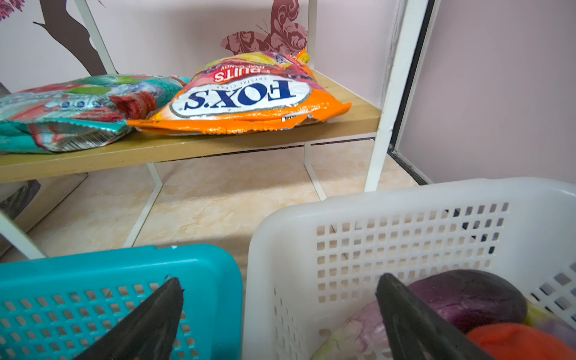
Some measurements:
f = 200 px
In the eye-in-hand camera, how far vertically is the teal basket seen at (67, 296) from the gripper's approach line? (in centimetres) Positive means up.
-4.1
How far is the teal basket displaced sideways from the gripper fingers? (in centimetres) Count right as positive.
-13.8
